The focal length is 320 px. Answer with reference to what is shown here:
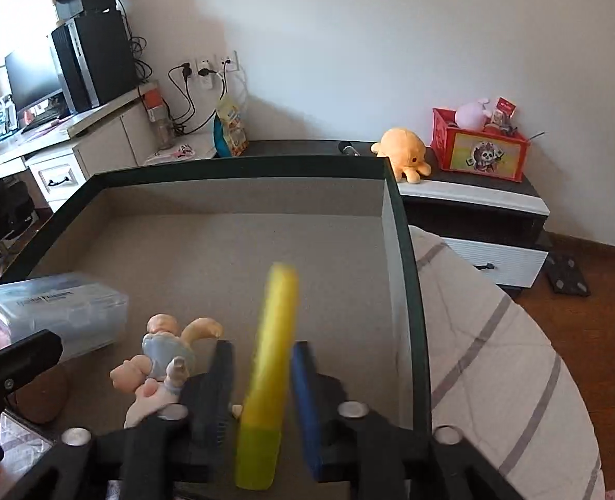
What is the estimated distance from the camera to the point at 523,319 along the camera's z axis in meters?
0.18

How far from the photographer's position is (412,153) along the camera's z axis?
90.9cm

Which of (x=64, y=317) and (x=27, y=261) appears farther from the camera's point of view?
(x=27, y=261)

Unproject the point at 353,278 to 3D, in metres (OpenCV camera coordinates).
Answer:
(0.031, 0.019, 0.217)

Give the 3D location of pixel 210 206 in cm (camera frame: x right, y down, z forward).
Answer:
(-8.6, -4.0, 27.7)

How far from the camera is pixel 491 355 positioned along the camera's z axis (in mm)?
163

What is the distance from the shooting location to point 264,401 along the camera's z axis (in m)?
0.12

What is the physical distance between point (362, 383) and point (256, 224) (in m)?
0.16

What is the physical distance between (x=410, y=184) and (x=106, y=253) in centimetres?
86.4

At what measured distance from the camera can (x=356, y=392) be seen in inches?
6.05

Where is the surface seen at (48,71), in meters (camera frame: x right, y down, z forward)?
(-1.101, -0.843, 0.913)

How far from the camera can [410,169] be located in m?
0.93

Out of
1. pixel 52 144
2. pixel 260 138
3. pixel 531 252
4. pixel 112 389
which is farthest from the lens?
pixel 260 138

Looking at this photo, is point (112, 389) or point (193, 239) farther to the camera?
point (193, 239)

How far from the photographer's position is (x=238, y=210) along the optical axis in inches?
10.93

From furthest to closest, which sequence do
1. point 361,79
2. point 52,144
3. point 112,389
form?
point 361,79 > point 52,144 > point 112,389

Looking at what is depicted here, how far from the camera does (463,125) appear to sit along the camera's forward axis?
932 mm

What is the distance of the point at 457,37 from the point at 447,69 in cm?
13.6

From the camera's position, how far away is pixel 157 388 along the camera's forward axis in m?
0.11

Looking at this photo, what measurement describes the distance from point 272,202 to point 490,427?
9.11 inches

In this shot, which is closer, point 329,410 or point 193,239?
point 329,410

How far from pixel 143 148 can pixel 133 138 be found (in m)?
0.07

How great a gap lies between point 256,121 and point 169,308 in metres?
1.15
